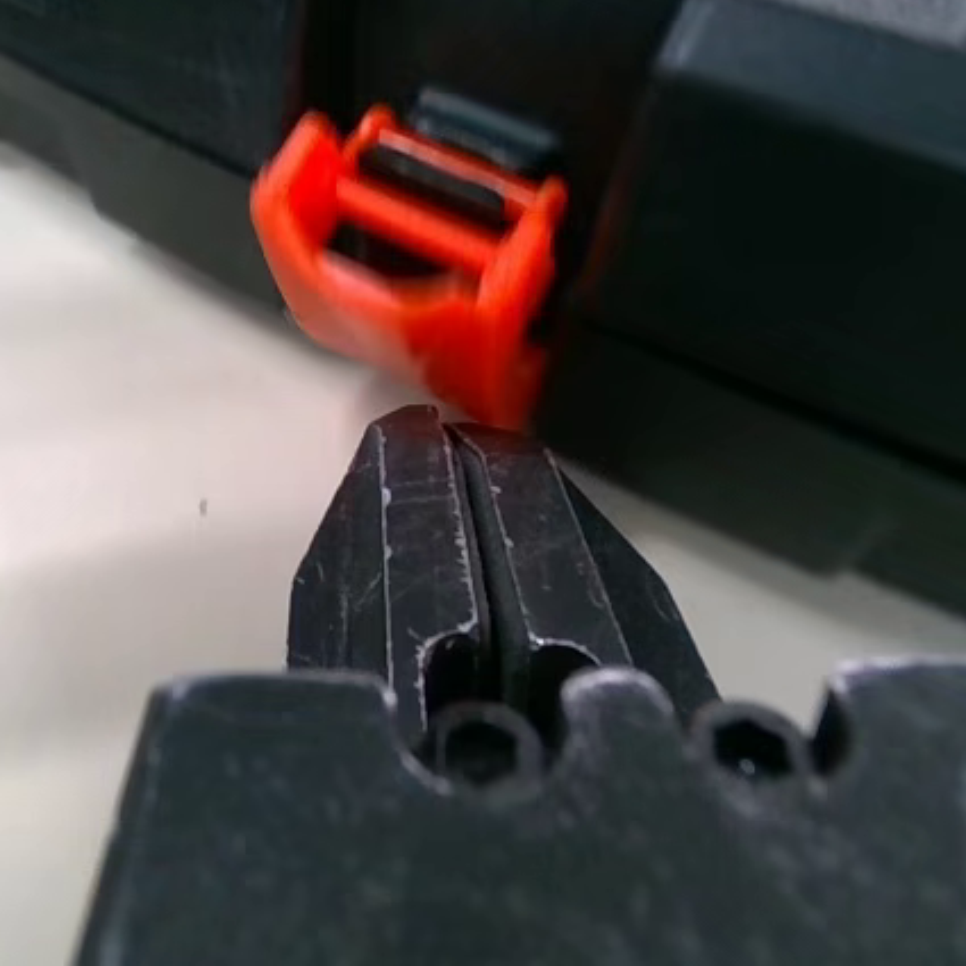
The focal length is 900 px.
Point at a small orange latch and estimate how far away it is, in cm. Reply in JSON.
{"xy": [414, 248], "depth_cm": 8.6}
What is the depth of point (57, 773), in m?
0.085
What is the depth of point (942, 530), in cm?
8.9
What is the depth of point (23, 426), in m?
0.111
